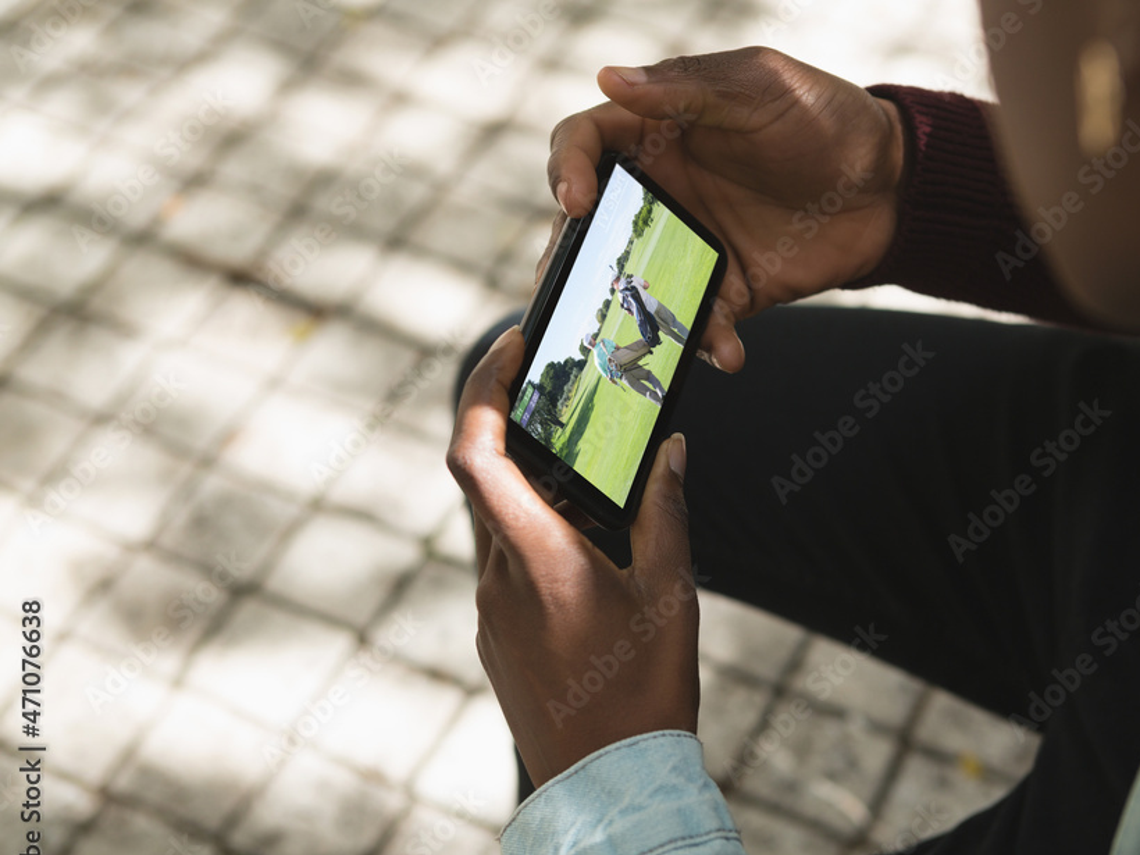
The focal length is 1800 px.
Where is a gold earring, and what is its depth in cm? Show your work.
Position in the image: (1098, 98)
Endpoints: (1097, 155), (1100, 39)
Apparent span = √((1100 − 1097)² + (155 − 39)²) = 116 px
Physical span ≈ 3.2 cm
Distance = focal length × physical span / apparent span = 1800 × 3.2 / 116 = 49.7 cm
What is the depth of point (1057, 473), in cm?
74.2
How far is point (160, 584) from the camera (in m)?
1.06
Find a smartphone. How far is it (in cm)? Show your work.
Position in the image: (611, 344)
Endpoints: (572, 502), (652, 182)
Apparent span = √((652 − 572)² + (502 − 182)²) = 330 px
Physical span ≈ 13.7 cm
Distance = focal length × physical span / apparent span = 1800 × 13.7 / 330 = 74.7 cm
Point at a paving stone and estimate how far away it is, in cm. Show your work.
Position in the image: (316, 818)
Endpoints: (231, 837), (403, 798)
Apparent span = √((403 − 231)² + (837 − 798)²) = 176 px
Physical span ≈ 9.6 cm
Distance = focal length × physical span / apparent span = 1800 × 9.6 / 176 = 98.2 cm
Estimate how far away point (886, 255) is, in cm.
80.1
